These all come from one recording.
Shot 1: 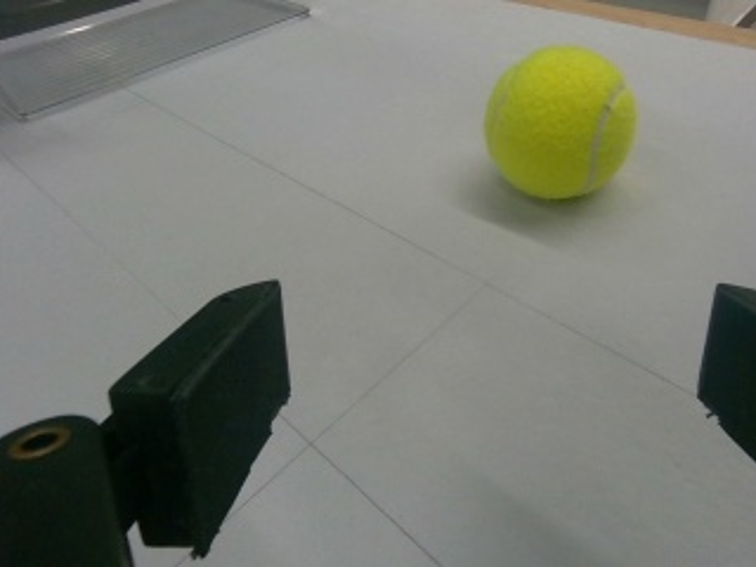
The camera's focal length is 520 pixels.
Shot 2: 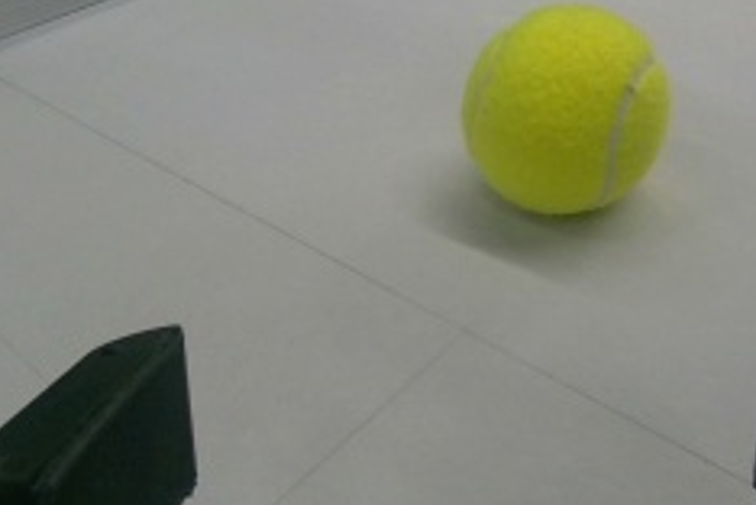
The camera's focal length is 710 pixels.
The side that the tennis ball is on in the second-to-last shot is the right.
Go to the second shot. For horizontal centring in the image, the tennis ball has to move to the left.
